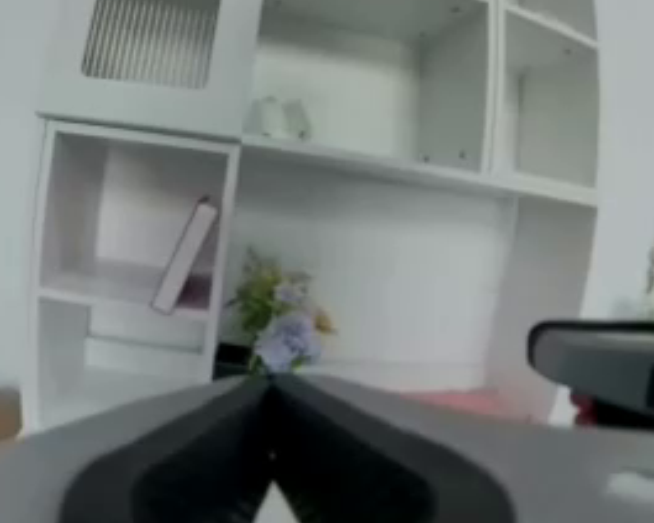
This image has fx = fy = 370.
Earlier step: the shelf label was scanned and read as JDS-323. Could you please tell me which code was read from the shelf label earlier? The code read from the shelf label was JDS-323.
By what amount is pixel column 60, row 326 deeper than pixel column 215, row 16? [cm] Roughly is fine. 12
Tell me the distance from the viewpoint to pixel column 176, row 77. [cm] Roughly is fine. 43
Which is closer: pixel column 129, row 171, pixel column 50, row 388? pixel column 50, row 388
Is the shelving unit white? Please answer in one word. Yes
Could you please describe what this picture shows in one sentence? The picture shows a white shelving unit with mostly empty compartments, a leaning book-like object and a bunch of flowers, seen from behind a dark gripper.
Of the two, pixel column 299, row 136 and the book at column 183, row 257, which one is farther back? pixel column 299, row 136
